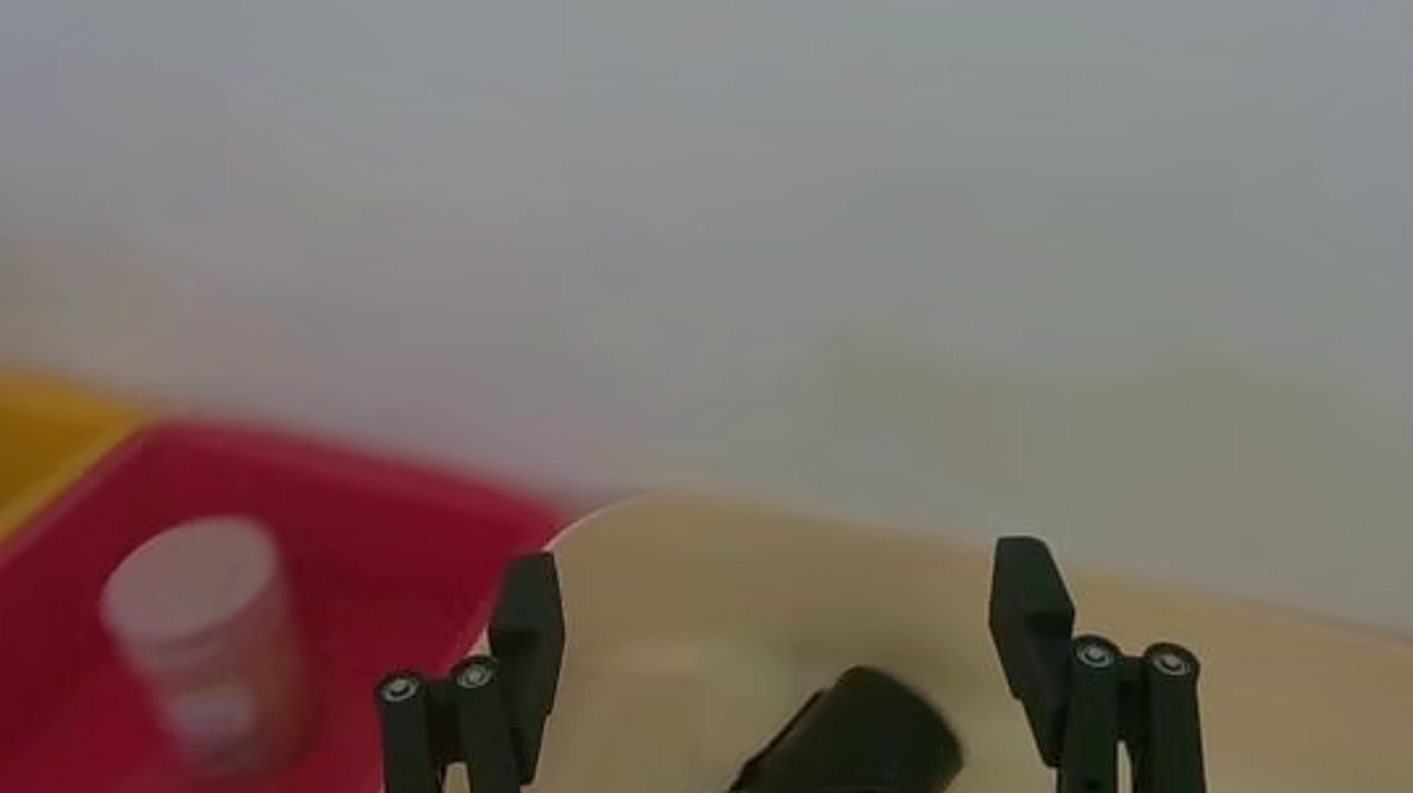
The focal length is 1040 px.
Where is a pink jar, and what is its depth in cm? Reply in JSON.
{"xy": [195, 610], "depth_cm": 31.2}
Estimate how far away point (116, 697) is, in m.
0.374
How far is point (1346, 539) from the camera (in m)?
0.303
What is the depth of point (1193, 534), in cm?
32.1
